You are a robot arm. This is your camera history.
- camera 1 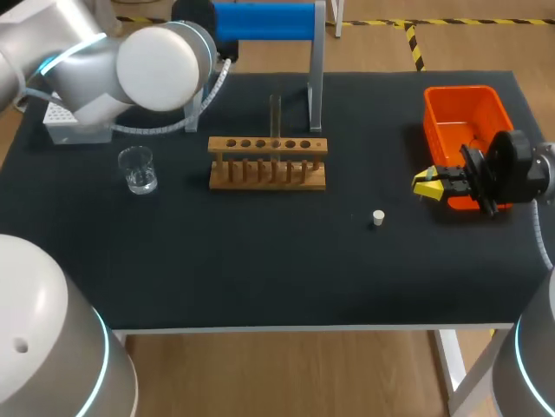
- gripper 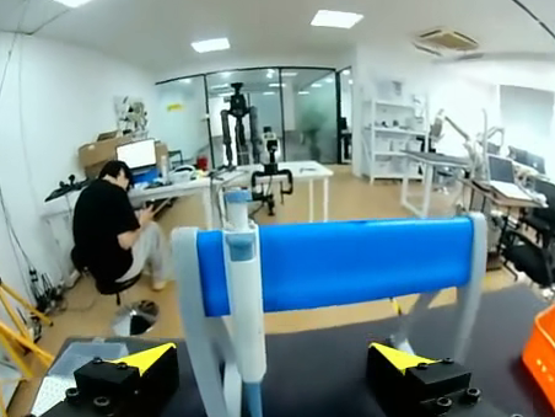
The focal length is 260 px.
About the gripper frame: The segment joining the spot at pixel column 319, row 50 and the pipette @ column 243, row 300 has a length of 18.2 feet.
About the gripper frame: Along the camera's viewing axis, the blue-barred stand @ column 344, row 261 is 0.7 feet out.
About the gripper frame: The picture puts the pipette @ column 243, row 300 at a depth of 0.5 feet.
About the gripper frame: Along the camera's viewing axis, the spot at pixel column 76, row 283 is 6.1 feet out.
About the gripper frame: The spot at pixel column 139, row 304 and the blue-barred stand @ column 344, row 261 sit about 5.9 feet from each other.
